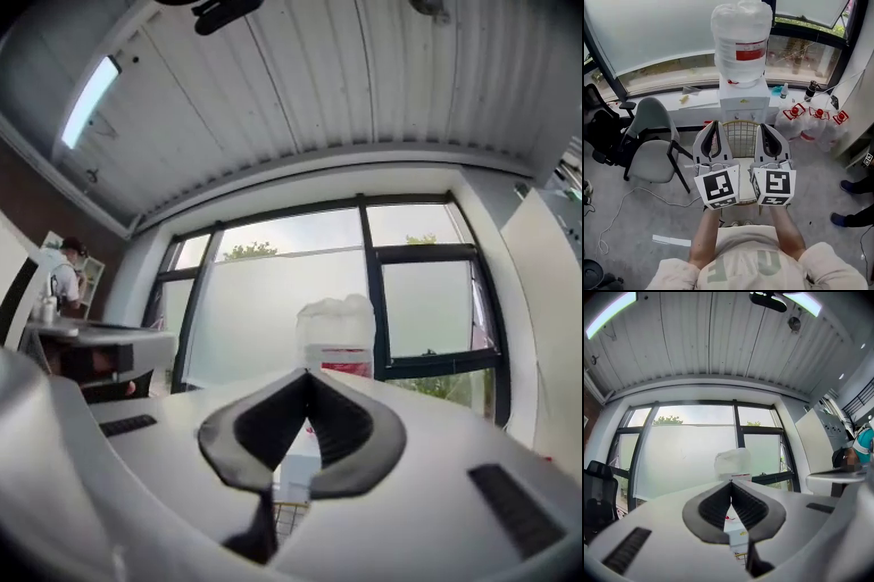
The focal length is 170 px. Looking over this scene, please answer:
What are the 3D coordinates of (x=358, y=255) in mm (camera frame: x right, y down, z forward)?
(530, -283, 1264)

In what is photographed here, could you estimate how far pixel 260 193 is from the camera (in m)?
1.537

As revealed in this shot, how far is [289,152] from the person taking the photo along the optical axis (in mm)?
1369

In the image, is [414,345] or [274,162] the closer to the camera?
[414,345]

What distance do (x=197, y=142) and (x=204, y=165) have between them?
0.273 m

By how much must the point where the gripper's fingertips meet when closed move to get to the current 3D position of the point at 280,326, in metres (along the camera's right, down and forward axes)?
(-0.088, 0.226, 1.199)

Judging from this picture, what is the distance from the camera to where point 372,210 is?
1.384 meters

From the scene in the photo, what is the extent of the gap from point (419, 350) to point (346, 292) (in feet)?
2.221

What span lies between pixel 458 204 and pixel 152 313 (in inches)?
138.40

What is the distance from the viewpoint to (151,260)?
1.952 meters

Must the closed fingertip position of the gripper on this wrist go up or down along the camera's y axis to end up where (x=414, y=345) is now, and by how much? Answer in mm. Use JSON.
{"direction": "down", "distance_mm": 332}

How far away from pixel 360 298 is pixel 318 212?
4.267 ft

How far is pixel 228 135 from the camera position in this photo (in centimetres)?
121.3

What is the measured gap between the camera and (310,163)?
128.2 centimetres

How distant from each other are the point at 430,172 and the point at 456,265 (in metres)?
0.829

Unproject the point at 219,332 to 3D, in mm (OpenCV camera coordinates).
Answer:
(-653, 374, 1483)

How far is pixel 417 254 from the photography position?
105.2 centimetres

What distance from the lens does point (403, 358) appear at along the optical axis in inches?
33.69

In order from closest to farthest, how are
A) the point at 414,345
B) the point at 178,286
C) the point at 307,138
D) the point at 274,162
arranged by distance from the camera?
the point at 414,345 → the point at 307,138 → the point at 274,162 → the point at 178,286

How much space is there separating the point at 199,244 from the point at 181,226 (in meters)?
0.423

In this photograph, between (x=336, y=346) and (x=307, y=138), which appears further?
(x=307, y=138)

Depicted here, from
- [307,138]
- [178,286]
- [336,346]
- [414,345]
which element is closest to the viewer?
[336,346]

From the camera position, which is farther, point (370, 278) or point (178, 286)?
point (178, 286)

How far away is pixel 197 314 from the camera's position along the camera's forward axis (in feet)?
5.326

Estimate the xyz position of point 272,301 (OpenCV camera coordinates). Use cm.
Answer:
(-14.4, 8.8, 139.6)

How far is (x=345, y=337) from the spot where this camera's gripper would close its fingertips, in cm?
42.0

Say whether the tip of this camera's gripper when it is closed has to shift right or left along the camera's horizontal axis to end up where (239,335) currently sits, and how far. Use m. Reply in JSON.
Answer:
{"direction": "left", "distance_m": 0.441}
